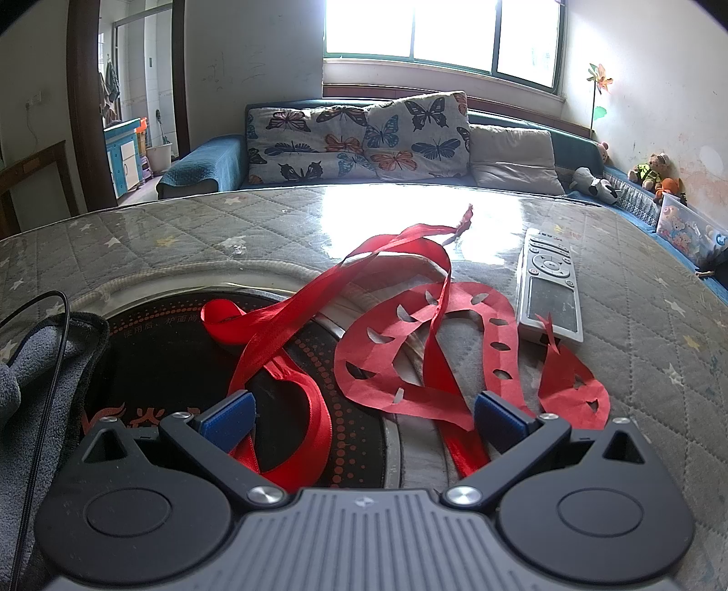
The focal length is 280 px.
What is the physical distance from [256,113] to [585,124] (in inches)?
84.45

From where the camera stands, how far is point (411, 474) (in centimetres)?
11.2

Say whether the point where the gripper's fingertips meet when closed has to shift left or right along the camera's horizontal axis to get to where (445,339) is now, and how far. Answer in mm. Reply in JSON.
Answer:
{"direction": "right", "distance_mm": 51}

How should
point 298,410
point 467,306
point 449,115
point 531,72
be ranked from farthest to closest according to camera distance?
point 531,72, point 449,115, point 467,306, point 298,410

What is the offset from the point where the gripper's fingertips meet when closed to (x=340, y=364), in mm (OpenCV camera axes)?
(-16, 11, 28)

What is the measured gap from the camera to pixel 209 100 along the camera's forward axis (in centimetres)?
100.6

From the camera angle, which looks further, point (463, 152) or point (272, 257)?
point (463, 152)

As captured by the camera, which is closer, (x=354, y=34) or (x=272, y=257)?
(x=272, y=257)

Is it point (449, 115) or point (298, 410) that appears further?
point (449, 115)

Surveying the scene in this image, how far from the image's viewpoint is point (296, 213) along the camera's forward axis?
1.099 ft

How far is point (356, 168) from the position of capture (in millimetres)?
1044

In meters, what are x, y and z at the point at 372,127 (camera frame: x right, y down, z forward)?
(0.024, -0.592, 1.039)

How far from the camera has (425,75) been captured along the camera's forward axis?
1.423 metres

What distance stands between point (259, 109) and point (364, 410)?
1.241 meters

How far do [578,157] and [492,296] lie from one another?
1701 mm

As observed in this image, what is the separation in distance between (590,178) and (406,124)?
42.66 inches

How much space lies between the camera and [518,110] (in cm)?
148.8

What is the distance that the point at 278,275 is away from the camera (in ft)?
0.764

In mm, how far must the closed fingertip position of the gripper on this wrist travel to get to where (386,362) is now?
33

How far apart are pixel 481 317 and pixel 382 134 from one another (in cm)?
103.5

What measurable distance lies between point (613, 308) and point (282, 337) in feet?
1.013

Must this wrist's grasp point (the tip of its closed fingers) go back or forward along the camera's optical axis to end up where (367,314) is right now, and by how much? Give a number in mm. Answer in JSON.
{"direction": "forward", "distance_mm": 59}

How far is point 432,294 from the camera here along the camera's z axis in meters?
0.213

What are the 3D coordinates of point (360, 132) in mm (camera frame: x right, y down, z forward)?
(-24, -573, 1043)

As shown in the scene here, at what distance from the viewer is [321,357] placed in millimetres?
162

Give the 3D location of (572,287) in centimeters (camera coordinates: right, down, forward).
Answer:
(18.1, 0.8, 21.3)

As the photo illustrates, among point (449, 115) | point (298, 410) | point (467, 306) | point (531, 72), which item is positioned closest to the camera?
point (298, 410)
